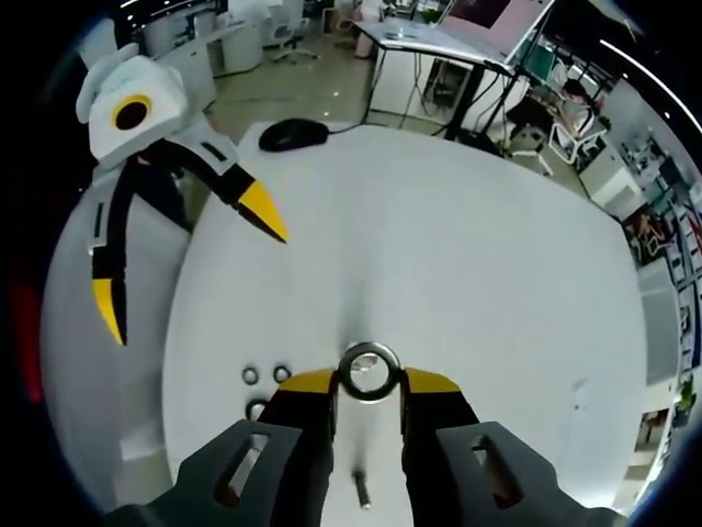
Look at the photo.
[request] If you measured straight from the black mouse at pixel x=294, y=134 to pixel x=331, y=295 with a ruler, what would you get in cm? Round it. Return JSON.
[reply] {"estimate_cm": 25}
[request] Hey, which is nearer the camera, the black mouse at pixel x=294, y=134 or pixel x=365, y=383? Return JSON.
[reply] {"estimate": "pixel x=365, y=383"}
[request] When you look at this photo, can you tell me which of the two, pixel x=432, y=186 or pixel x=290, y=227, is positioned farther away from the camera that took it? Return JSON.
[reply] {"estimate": "pixel x=432, y=186"}
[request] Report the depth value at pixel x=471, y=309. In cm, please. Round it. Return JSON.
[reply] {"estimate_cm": 25}
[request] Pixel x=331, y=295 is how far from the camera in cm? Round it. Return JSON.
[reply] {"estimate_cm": 24}
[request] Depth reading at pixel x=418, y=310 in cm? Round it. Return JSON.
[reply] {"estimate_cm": 24}
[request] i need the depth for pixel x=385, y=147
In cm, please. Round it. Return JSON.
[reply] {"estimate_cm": 34}
